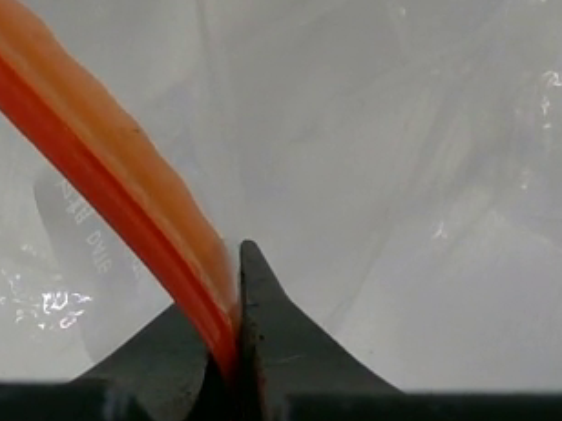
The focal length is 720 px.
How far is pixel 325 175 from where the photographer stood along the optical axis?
0.995 ft

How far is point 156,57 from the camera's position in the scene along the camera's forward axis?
0.956 ft

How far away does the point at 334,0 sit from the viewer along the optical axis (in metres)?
0.283

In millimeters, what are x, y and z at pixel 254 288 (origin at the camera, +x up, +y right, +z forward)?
(-14, -5, 132)

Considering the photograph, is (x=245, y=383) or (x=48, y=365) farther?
(x=48, y=365)

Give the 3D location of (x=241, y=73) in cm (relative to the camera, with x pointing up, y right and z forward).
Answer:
(5.6, -1.6, 29.2)

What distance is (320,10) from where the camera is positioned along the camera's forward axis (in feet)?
0.932

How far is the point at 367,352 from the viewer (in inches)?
12.84

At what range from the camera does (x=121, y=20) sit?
0.288 metres

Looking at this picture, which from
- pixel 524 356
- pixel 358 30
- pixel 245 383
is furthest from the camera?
pixel 524 356

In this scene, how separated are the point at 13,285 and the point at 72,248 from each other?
34mm

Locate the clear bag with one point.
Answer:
(466,37)

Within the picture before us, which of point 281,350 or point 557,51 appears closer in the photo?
point 281,350

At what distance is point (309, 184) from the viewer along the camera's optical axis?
305 millimetres

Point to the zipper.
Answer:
(10, 55)

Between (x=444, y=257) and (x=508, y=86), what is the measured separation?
0.076 meters

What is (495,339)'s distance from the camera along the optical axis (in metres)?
0.322

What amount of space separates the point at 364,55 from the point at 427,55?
25mm

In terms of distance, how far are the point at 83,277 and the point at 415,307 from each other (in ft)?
0.485
